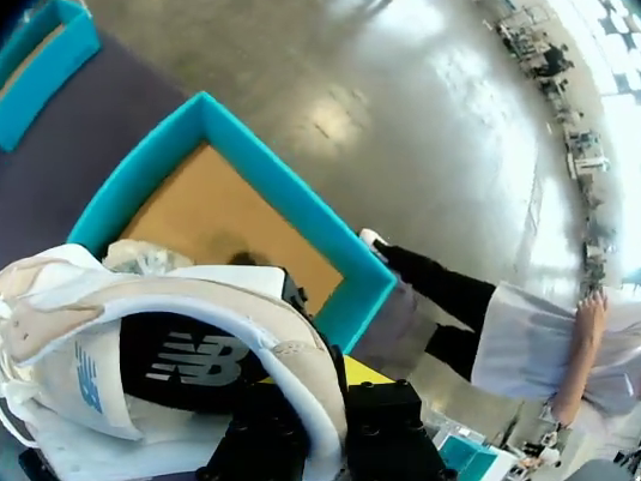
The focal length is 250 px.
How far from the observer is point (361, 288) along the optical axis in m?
0.389

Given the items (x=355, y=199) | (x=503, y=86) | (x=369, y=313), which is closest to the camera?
(x=369, y=313)

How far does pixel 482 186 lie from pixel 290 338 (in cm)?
252.7

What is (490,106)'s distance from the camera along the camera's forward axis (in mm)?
2332

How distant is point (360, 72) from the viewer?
150.5 centimetres

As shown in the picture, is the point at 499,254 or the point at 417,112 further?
the point at 499,254

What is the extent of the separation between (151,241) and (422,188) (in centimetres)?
167.7

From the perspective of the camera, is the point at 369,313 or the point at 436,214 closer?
the point at 369,313

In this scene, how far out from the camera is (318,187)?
52.13 inches

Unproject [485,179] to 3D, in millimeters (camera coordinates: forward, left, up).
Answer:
(2050, -1607, 642)

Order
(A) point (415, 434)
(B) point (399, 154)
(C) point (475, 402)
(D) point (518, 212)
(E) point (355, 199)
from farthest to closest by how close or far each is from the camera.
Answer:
(D) point (518, 212), (C) point (475, 402), (B) point (399, 154), (E) point (355, 199), (A) point (415, 434)

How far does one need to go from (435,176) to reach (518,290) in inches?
49.58

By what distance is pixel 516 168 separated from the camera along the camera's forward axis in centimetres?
245.7

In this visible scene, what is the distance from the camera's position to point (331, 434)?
0.210ft

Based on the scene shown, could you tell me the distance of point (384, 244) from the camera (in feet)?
4.455

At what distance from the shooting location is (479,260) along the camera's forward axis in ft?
6.280

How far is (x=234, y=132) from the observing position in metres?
0.285

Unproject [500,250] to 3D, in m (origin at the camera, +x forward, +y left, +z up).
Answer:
(2.094, -1.818, -0.053)

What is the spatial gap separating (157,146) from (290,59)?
1.470 metres

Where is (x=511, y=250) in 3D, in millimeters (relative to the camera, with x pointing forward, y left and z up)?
(2204, -2089, -51)

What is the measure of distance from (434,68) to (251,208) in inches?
100.47

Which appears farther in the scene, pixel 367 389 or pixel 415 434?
pixel 367 389

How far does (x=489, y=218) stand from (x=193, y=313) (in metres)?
2.561
